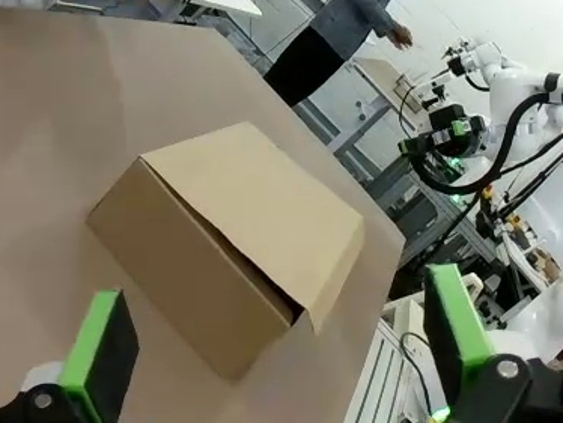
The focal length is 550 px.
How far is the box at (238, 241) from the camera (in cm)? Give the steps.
True size ~ 19.8 cm
Edges: (154, 152), (321, 328)
Size in pixels = sqrt((321 - 154)**2 + (328 - 152)**2) = 243 px
Depth = focal length * true size / size in pixels = 550 * 19.8 / 243 = 44.8 cm
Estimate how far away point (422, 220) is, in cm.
284.7
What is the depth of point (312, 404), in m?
0.484
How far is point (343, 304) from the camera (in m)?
0.675
